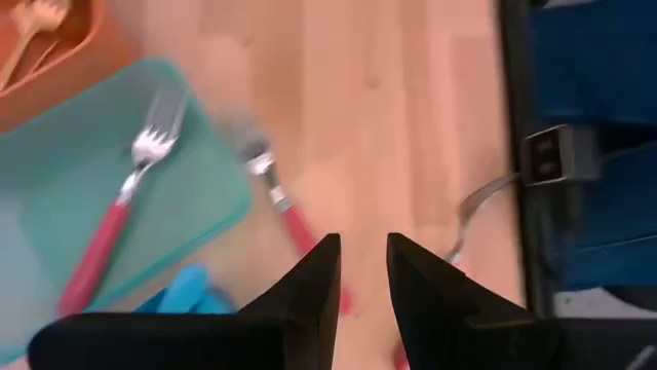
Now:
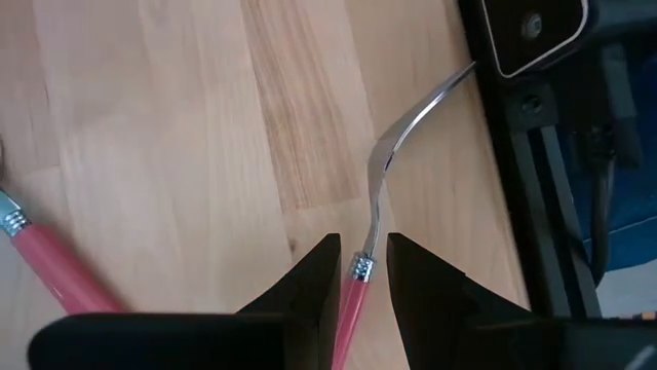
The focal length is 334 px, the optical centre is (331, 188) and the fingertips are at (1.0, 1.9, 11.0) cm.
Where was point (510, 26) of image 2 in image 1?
[537, 163]
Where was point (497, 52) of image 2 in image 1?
[528, 173]
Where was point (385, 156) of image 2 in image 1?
[467, 210]
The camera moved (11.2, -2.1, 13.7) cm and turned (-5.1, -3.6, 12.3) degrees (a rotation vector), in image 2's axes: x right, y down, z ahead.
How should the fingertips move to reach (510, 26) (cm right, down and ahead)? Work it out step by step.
Same point in image 1: (537, 163)
Lens distortion: small
Without the rotation = (537, 163) rotated by (5.1, 3.6, -12.3) degrees = (557, 83)
Parallax in y = 83 − 26 = 57 px
Pixels from centre = 83 − 188 = -105 px
Depth = (focal length × move down − pixels from centre × move ahead) ÷ parallax = (334 × (-2.1) − (-105) × 13.7) ÷ 57 = (-701.4 − (-1438.5)) ÷ 57 = 737.1 ÷ 57 = 12.9 cm
Right of the camera ≈ 7.0 cm
Down from the camera ≈ -6.4 cm
Offset = (right, down, depth) − fingertips = (7.0, -6.4, 12.9) − (1.0, 1.9, 11.0) = (6.0, -8.3, 1.9) cm
If I closed now, would that point be between the fingertips? no
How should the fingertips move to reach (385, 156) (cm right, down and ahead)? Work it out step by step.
Same point in image 1: (467, 210)
Lens distortion: small
Without the rotation = (467, 210) rotated by (5.1, 3.6, -12.3) degrees = (491, 148)
Parallax in x = 491 − 385 = 106 px
Pixels from centre = 491 − 331 = 160 px
Depth = (focal length × move right − pixels from centre × move ahead) ÷ parallax = (334 × 11.2 − 160 × 13.7) ÷ 106 = (3740.8 − 2192) ÷ 106 = 1548.8 ÷ 106 = 14.6 cm
Right of the camera = (x − centre x) × depth ÷ focal length = (385 − 331) × 14.6 ÷ 334 = 2.4 cm
Down from the camera = (y − centre y) × depth ÷ focal length = (156 − 188) × 14.6 ÷ 334 = -1.4 cm
Offset = (right, down, depth) − fingertips = (2.4, -1.4, 14.6) − (1.0, 1.9, 11.0) = (1.4, -3.3, 3.6) cm
If I closed now, would that point be between the fingertips? no
